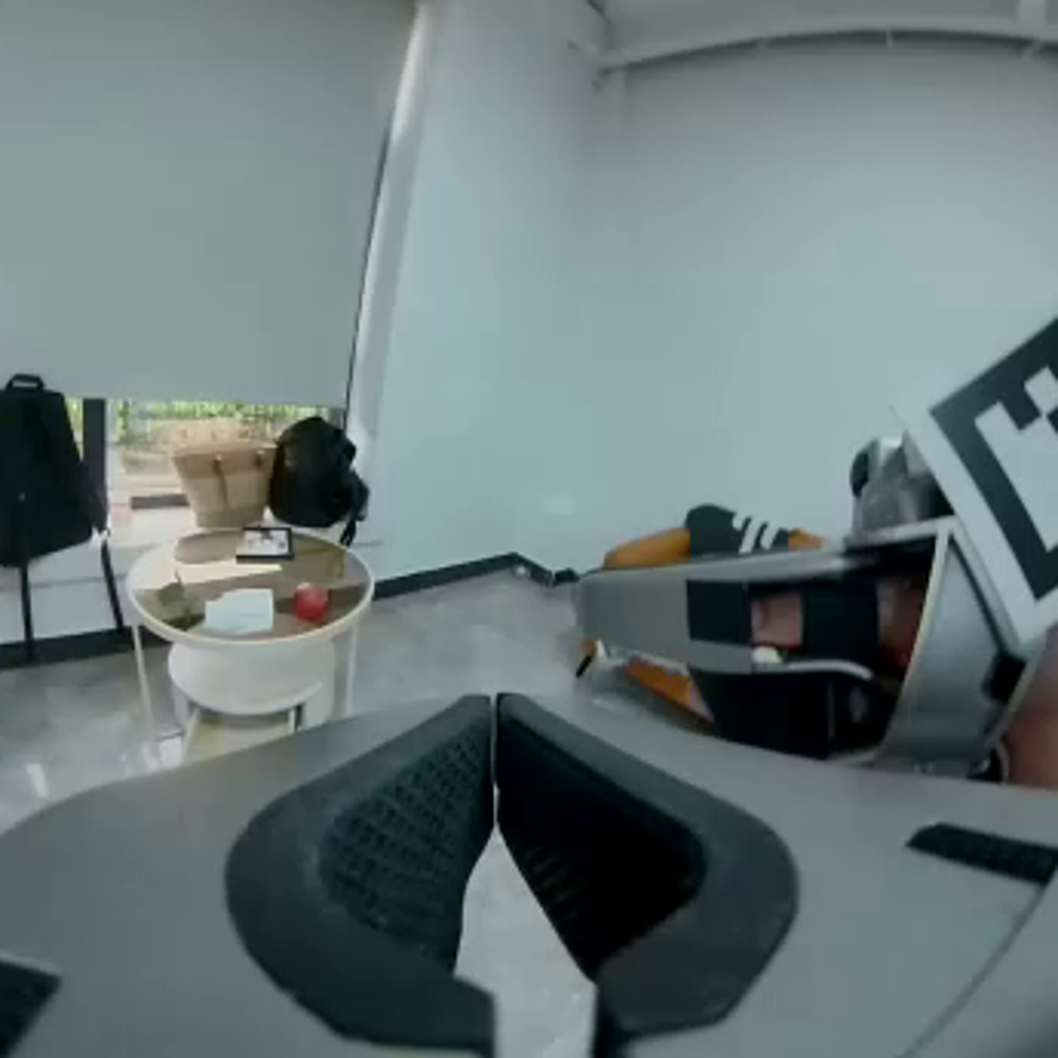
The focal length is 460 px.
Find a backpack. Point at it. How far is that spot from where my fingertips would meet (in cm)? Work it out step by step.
Where the fingertips would meet: at (530, 683), depth ≈ 11.0 cm
Backpack: at (314, 486), depth ≈ 159.7 cm
Ahead = object depth − fingertip depth = 159.7 − 11.0 = 148.7 cm
Right of the fingertips ≈ -66.7 cm
Down from the fingertips ≈ 0.4 cm
Distance = √(ahead² + right² + down²) = √(148.7² + (-66.7)² + 0.4²) = 163.0 cm
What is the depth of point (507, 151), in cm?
189.8
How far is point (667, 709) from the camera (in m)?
1.612
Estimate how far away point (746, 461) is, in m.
1.948
